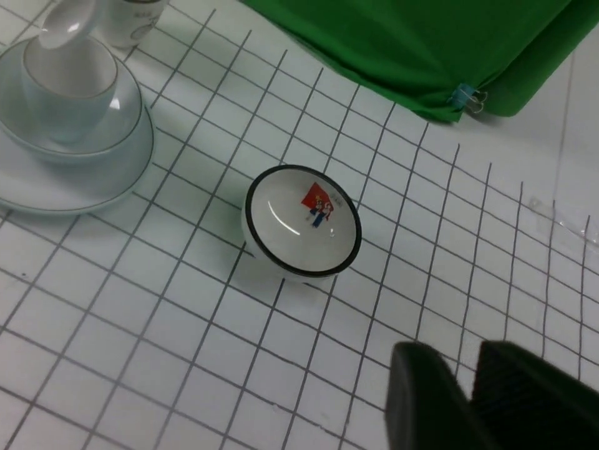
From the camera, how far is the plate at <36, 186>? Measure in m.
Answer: Roughly 0.481 m.
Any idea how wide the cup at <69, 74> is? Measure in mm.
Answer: Roughly 70 mm.
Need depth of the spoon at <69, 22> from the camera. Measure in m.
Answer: Roughly 0.441 m.
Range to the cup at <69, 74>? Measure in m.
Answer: Roughly 0.452 m.
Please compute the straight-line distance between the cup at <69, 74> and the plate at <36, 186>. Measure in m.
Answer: Roughly 0.099 m.
